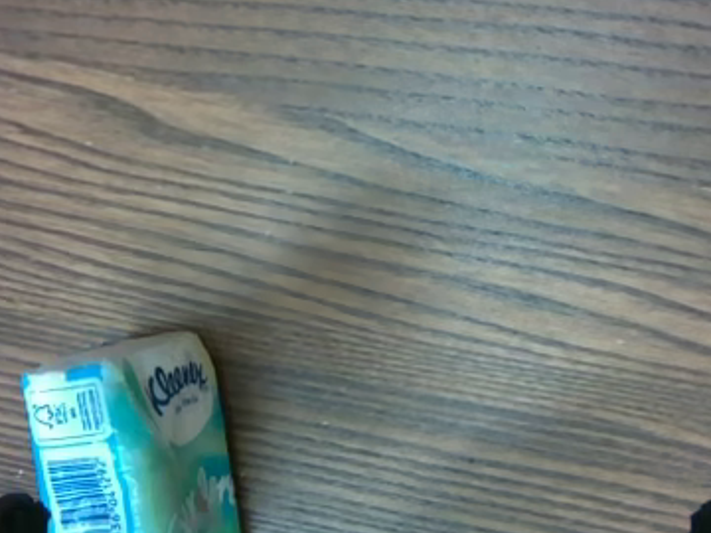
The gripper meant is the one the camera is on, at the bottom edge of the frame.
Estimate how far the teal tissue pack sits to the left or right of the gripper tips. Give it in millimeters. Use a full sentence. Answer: For the fingers to line up with the teal tissue pack, the hand should shift 53 millimeters to the left.
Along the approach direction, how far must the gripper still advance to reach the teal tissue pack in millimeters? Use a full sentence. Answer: Projected onto the approach axis, the distance from the fingertips to the teal tissue pack comes to 37 millimeters.
